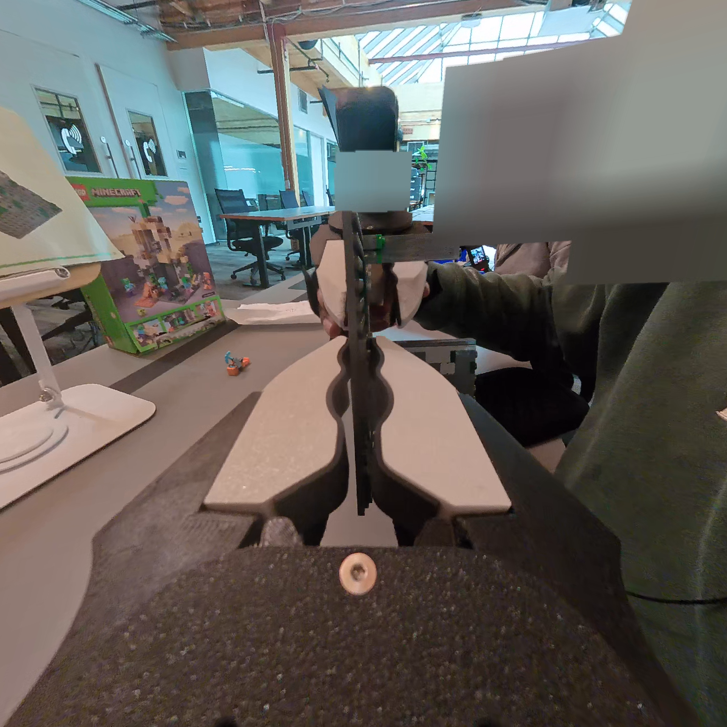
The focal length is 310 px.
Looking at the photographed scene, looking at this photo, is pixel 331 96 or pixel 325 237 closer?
pixel 325 237

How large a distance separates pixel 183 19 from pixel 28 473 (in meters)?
6.681

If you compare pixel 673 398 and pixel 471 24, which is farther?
pixel 471 24

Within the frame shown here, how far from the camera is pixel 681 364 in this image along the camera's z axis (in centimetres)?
19.9

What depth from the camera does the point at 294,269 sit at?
4325 mm

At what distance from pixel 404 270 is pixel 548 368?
0.299 meters

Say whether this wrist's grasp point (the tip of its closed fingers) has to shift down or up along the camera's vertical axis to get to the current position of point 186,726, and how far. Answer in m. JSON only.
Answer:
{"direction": "down", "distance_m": 0.051}

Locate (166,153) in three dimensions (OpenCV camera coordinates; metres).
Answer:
(-3.174, -3.387, 4.912)

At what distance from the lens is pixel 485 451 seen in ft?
0.249

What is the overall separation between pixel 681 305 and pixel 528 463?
23.3cm

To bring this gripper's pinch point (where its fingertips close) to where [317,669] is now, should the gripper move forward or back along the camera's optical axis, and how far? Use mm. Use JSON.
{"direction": "back", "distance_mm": 104}

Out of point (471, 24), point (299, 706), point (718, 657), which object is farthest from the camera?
point (471, 24)

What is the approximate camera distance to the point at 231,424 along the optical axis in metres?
0.082

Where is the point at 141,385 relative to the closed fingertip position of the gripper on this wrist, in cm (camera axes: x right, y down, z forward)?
(-32.6, 4.1, 30.7)

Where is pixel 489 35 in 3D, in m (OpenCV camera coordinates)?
(1.892, -4.941, 4.598)

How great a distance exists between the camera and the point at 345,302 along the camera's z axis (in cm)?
19.1

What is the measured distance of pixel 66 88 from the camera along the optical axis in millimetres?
3630

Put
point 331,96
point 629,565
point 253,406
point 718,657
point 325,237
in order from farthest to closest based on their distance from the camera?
point 331,96 → point 325,237 → point 629,565 → point 718,657 → point 253,406

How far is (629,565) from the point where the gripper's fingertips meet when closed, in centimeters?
20.7

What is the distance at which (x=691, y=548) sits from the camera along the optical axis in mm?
155

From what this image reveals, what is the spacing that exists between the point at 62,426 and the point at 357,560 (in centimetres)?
46.5

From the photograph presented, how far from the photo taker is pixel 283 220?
3003mm

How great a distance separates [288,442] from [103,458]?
366 mm

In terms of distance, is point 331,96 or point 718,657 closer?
point 718,657

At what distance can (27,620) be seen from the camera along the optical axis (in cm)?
20.0

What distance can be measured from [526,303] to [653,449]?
8.15 inches

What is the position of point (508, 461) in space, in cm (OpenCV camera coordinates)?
(3.5, 2.3, 7.3)
